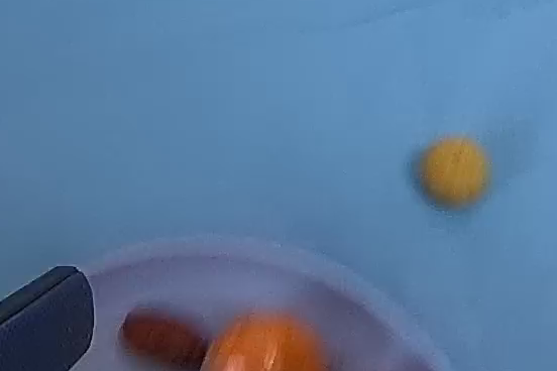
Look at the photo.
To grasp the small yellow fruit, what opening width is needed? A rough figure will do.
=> 26 millimetres
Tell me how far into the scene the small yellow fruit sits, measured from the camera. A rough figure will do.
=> 278 millimetres
